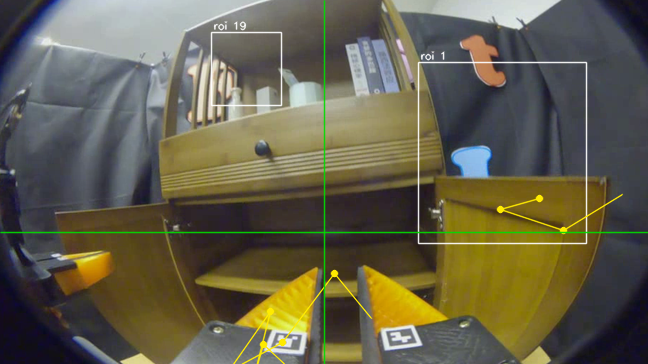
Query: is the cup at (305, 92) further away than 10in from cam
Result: yes
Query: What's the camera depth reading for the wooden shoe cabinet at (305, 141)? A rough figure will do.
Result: 14in
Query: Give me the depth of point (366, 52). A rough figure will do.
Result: 21in
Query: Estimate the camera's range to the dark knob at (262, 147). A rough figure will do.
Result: 14in
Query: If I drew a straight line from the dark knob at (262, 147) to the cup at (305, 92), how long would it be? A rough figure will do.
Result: 9in
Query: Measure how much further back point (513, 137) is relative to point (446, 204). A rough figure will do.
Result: 13in
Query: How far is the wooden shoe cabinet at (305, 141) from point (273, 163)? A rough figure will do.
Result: 3in
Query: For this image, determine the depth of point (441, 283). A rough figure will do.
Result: 13in
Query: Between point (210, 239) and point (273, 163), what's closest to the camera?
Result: point (273, 163)
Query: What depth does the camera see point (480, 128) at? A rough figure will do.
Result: 27in
